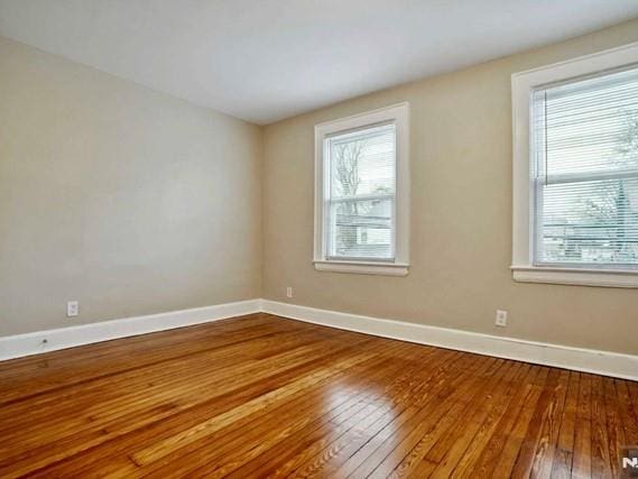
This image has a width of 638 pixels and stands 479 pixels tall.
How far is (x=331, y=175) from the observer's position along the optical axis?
4.20m

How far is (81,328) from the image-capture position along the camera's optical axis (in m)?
3.23

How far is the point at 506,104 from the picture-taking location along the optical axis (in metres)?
2.88

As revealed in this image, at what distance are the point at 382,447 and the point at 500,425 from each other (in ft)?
2.18

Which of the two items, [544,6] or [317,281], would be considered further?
[317,281]

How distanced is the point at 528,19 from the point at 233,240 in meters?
3.67

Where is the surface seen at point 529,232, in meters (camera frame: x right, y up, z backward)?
(1.69, 0.05, -2.76)

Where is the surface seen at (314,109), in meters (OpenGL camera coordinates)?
(-0.05, 1.56, -4.22)

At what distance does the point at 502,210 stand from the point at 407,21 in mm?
1644

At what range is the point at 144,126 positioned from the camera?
12.0ft

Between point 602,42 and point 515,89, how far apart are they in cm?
61

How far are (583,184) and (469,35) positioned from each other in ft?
4.65

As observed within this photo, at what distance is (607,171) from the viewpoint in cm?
246

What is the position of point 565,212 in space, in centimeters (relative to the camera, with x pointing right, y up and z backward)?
(190, 21, -264)

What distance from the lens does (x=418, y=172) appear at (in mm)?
3374

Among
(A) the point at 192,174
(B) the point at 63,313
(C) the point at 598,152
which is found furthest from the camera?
(A) the point at 192,174

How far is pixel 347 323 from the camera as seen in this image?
12.8 ft

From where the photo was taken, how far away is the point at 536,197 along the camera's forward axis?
275 centimetres

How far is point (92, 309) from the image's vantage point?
331 centimetres

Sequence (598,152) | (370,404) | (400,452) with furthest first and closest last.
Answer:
(598,152) → (370,404) → (400,452)

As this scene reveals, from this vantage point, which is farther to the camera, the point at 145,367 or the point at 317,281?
the point at 317,281

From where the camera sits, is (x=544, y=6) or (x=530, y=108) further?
(x=530, y=108)

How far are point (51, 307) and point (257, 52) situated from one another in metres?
2.78
